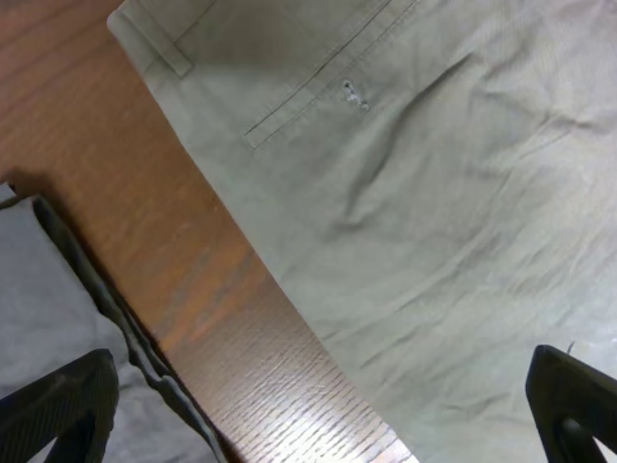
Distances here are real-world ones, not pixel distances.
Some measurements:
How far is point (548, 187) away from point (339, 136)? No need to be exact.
around 132 mm
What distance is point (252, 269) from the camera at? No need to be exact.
around 290 mm
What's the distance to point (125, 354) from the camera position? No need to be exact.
around 285 mm
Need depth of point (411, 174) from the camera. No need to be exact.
around 249 mm
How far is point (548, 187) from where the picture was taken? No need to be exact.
around 252 mm
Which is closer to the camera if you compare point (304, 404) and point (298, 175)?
point (298, 175)
